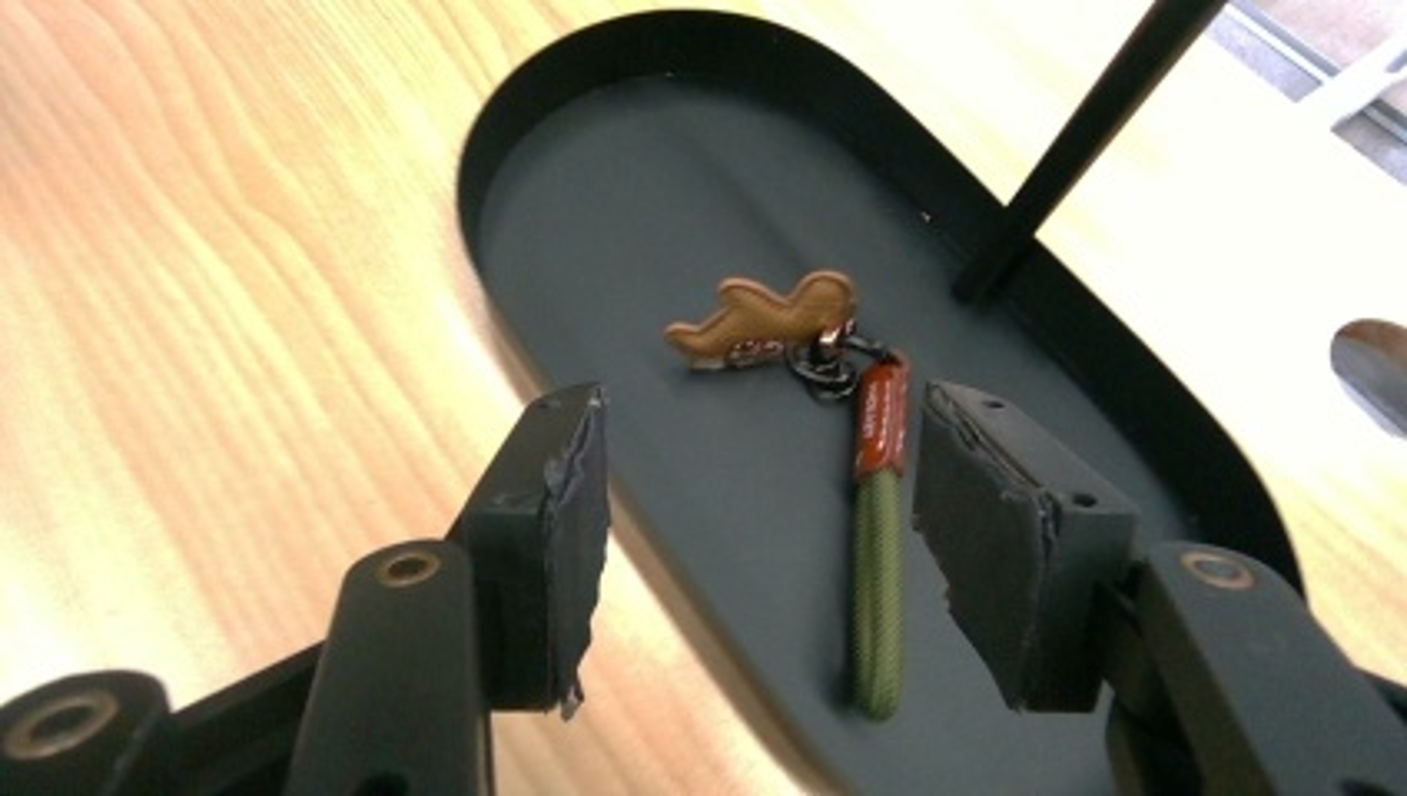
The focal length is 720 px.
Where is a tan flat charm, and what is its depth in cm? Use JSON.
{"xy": [764, 313], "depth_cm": 21.2}
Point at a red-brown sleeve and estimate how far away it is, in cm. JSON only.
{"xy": [877, 412], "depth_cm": 21.5}
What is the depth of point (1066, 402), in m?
0.244
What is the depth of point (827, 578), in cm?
21.5
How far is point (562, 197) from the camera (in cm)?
26.0
